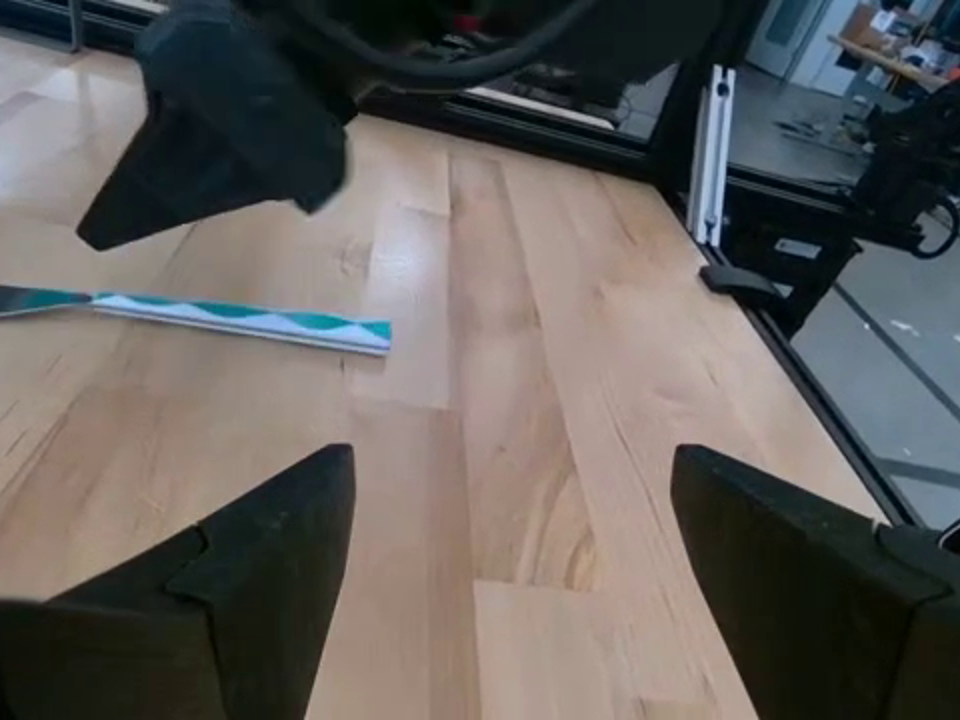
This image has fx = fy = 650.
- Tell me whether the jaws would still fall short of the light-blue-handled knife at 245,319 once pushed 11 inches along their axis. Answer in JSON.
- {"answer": false}
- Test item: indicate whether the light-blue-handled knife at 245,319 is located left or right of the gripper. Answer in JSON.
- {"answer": "left"}
